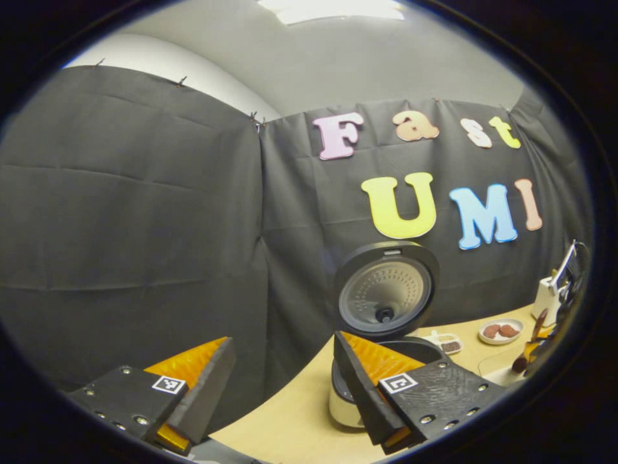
**Is the camera closer to the point at (400, 195) than to the point at (184, 339)?**
No.

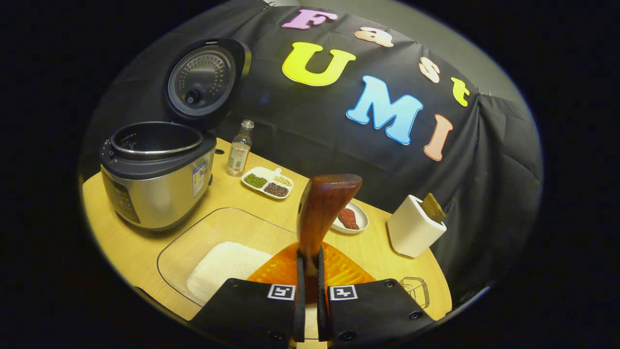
**Is the camera closer to the point at (334, 113) than to the point at (324, 218)?**
No.

